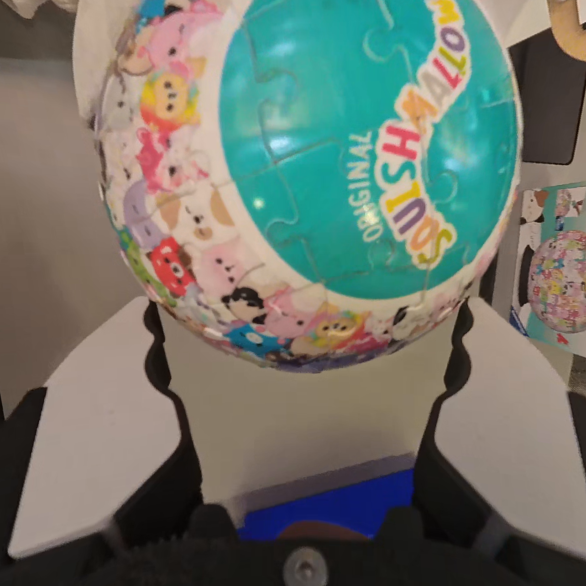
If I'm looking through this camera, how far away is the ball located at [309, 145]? It's 2.9 in away.
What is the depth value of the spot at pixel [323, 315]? It's about 3.4 in away.
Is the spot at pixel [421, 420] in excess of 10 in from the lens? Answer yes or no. yes
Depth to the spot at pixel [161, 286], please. Somewhere near 3.7 in.
